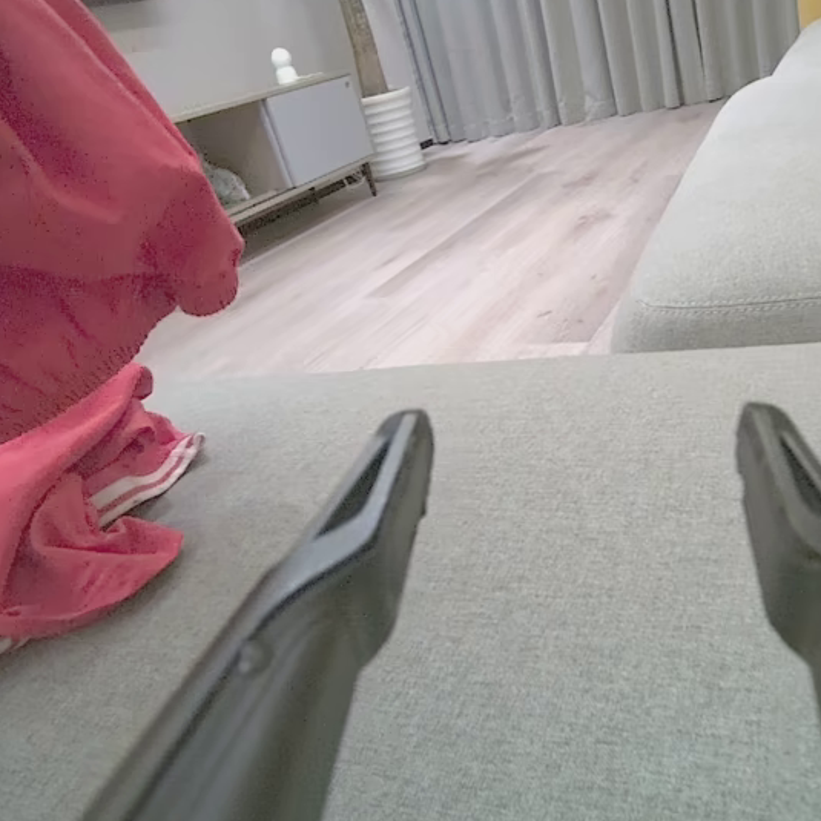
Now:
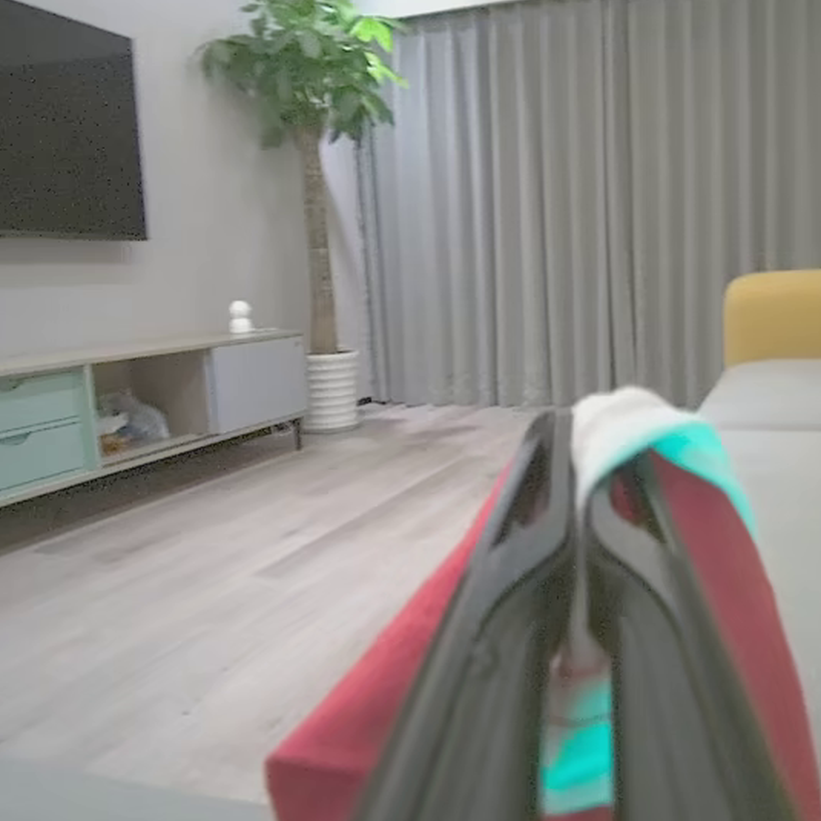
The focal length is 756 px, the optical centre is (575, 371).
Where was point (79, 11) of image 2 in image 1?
out of view
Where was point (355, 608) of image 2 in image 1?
[464, 307]
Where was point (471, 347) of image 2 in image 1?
[523, 65]
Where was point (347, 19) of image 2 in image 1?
out of view
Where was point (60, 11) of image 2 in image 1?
out of view
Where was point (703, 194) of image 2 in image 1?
out of view
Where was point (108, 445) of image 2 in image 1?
hidden
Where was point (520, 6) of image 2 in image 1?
out of view
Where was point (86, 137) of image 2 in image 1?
out of view
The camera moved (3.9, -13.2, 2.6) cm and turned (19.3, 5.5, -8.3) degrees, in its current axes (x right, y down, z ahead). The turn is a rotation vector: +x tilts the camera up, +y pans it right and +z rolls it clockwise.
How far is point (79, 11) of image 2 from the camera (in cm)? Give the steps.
In image 1: out of view, so can't triangulate
Depth by eye ≈ 250.5 cm
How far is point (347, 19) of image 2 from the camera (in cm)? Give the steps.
In image 1: out of view, so can't triangulate
Depth by eye ≈ 324.7 cm
